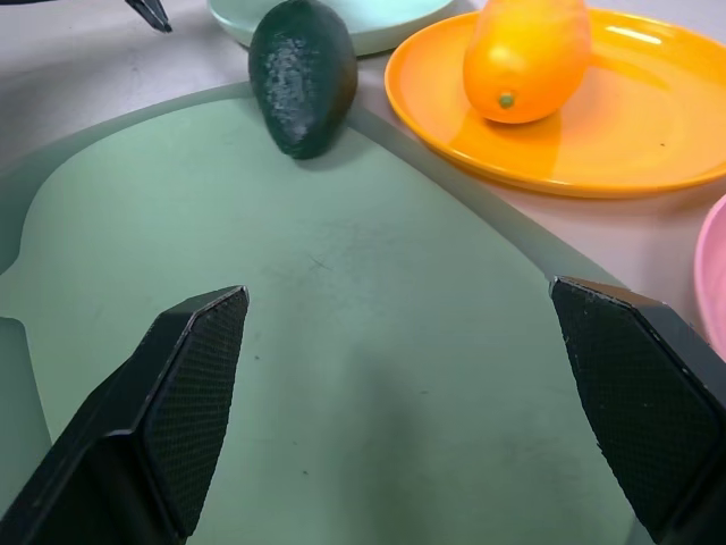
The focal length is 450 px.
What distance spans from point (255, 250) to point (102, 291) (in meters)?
0.063

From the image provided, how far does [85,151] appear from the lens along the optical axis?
0.243m

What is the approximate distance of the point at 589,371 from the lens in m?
0.085

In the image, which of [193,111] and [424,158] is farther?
[193,111]

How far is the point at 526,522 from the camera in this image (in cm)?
11.7

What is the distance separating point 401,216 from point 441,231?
20mm

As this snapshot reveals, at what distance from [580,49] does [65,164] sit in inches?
10.43

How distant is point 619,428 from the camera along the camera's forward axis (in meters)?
0.075

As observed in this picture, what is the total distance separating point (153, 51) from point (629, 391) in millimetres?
375

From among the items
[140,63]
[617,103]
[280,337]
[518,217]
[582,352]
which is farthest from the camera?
[140,63]

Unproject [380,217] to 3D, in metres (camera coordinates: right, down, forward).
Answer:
(0.010, -0.024, 0.199)

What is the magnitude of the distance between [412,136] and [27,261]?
189 millimetres

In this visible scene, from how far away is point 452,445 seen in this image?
13.4 cm

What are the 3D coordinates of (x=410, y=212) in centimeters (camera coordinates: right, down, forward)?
(2.4, -2.6, 20.0)

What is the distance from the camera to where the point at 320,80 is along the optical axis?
217mm

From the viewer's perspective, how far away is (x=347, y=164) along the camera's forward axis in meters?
0.225

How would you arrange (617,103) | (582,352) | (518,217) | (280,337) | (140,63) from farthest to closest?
1. (140,63)
2. (617,103)
3. (518,217)
4. (280,337)
5. (582,352)

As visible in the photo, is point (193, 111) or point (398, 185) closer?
point (398, 185)

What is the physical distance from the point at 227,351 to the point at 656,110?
0.257m

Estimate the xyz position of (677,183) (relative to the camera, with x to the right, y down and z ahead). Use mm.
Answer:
(127, -35, 175)

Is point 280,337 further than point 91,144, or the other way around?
point 91,144

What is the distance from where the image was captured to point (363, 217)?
0.656 feet

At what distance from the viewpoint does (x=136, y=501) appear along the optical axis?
59mm
